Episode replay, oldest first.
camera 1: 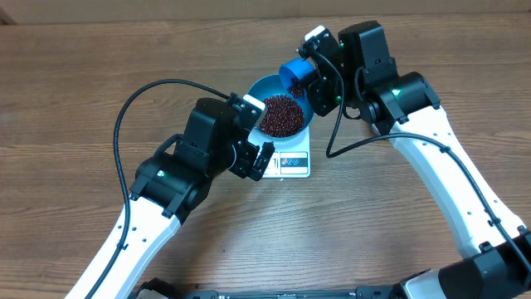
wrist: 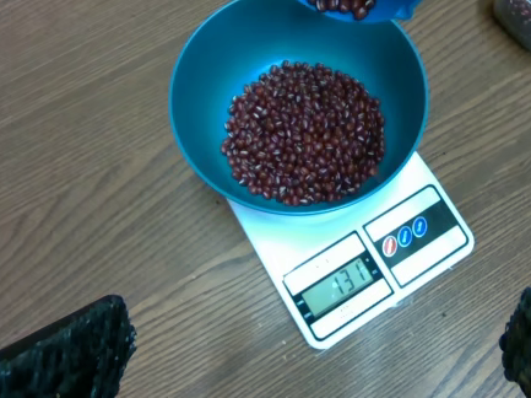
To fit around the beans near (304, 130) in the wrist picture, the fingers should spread 12.7 centimeters.
